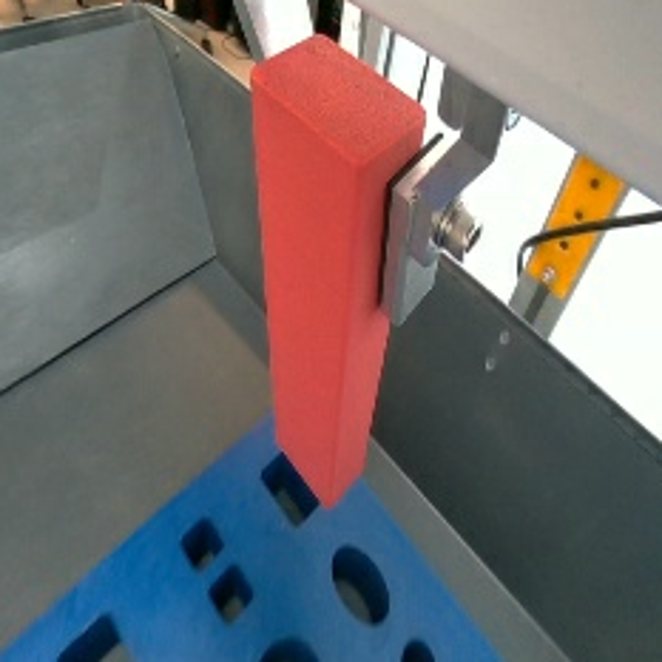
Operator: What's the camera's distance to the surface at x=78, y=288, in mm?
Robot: The surface at x=78, y=288 sits about 423 millimetres away.
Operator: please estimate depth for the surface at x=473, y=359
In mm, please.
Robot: It's roughly 346 millimetres from the lens.
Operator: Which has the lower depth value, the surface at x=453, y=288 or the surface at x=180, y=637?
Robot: I'd say the surface at x=180, y=637.
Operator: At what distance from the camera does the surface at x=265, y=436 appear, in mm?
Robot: About 349 millimetres.
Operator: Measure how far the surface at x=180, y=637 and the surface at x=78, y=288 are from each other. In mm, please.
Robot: Somewhere around 276 millimetres.
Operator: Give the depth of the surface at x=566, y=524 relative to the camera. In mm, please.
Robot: Depth: 326 millimetres.
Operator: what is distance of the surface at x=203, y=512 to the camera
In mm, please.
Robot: The depth is 310 millimetres.
